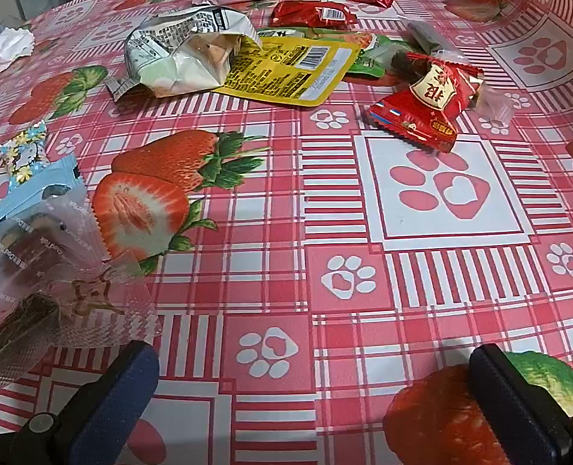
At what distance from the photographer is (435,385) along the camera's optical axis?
0.104 metres

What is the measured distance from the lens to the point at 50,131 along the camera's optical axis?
0.205 metres

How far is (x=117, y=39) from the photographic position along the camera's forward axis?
294mm

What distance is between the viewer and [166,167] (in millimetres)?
171

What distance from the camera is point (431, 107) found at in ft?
0.540

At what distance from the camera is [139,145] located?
0.184m

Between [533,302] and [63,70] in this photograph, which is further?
[63,70]

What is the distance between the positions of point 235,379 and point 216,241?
0.056m

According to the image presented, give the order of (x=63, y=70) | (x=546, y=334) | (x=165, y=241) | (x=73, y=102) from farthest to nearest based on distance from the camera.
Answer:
(x=63, y=70)
(x=73, y=102)
(x=165, y=241)
(x=546, y=334)

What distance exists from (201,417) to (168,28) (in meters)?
0.205

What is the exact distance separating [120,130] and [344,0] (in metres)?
0.260

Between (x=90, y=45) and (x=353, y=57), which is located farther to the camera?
(x=90, y=45)

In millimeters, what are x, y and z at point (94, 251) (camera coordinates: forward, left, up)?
(137, 79, -8)

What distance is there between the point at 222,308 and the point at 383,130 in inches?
4.71

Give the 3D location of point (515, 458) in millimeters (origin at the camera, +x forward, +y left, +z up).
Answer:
(65, -55, -56)

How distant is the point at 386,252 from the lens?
0.448 feet

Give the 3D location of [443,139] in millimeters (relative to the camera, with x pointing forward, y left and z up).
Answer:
(165, -76, 46)

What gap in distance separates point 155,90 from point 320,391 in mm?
164

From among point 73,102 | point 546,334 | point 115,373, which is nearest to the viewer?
point 115,373

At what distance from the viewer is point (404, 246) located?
0.452 ft

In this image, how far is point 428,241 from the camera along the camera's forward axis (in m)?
0.138

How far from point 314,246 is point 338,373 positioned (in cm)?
5.0

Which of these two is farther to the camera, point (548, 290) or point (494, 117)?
point (494, 117)
